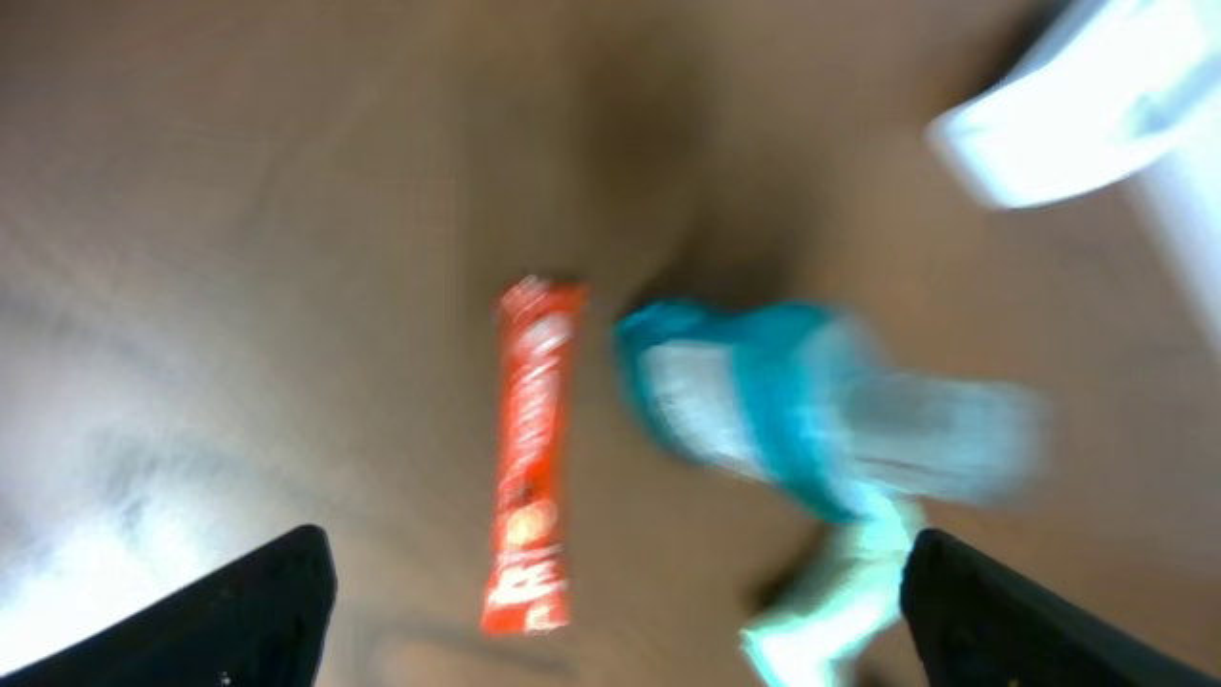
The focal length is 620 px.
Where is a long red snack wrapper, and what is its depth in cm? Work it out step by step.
Pixel: (540, 304)
Endpoints: (524, 632), (543, 279)
Size in the image = √((543 − 524)² + (632 − 279)²) = 354 px
Real size ≈ 16.5 cm
Distance = focal length × real size ÷ size in the image = 620 × 16.5 ÷ 354 = 28.9 cm
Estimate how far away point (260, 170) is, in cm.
24.1
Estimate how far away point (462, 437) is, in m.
0.276
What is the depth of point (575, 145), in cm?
29.3
